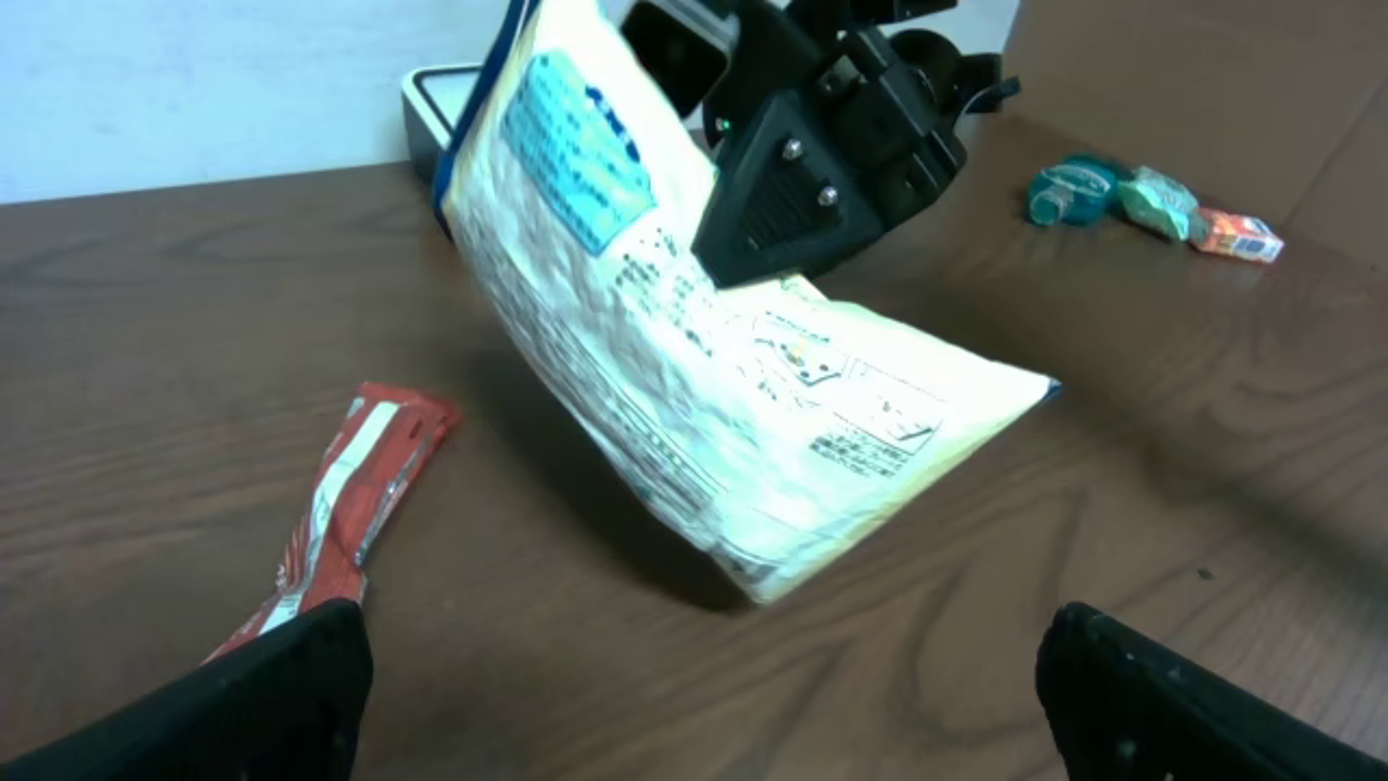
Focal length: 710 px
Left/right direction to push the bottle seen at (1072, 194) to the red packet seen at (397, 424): left.
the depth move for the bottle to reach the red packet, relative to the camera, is closer
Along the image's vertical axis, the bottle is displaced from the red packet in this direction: up.
